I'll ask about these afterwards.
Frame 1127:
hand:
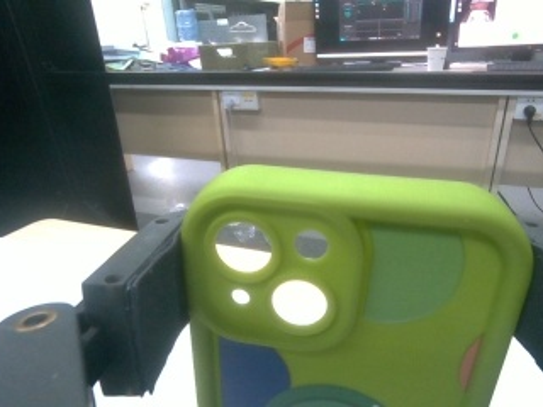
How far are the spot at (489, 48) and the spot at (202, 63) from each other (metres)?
About 1.30 meters
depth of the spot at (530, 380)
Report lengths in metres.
About 0.27 meters
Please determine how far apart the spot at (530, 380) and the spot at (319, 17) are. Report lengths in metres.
About 1.76 meters
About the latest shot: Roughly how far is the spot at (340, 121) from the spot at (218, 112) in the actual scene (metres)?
About 0.57 meters
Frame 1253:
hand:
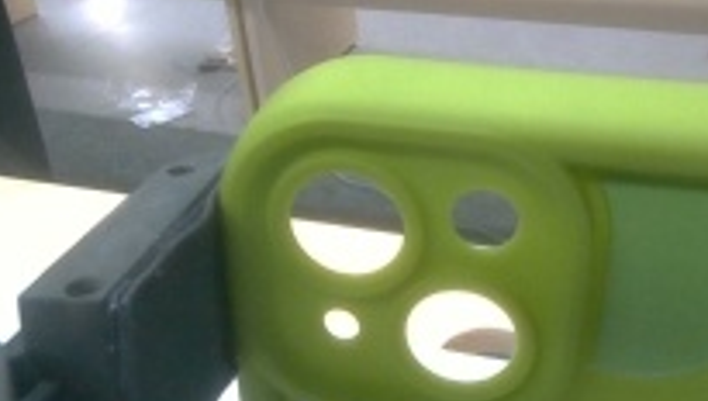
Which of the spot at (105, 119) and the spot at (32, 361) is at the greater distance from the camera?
The spot at (105, 119)
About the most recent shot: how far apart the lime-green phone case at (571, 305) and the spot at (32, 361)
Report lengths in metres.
About 0.05 meters
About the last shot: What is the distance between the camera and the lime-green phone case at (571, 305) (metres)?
About 0.07 meters
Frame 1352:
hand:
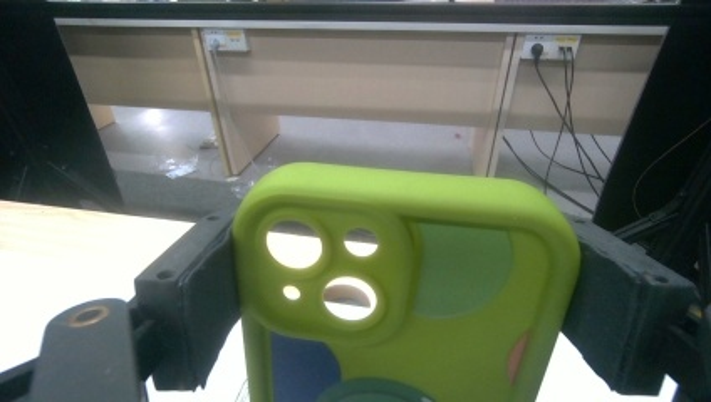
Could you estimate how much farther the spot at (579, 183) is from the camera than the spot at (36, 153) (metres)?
About 0.46 meters
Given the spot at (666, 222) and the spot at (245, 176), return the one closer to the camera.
The spot at (666, 222)
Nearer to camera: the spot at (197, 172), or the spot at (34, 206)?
The spot at (34, 206)
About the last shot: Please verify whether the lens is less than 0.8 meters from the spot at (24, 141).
No
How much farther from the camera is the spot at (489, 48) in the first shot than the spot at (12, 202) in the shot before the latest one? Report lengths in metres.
1.04 meters
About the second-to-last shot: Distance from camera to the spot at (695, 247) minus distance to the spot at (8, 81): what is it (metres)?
About -1.37 meters
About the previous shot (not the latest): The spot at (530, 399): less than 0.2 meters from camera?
Yes
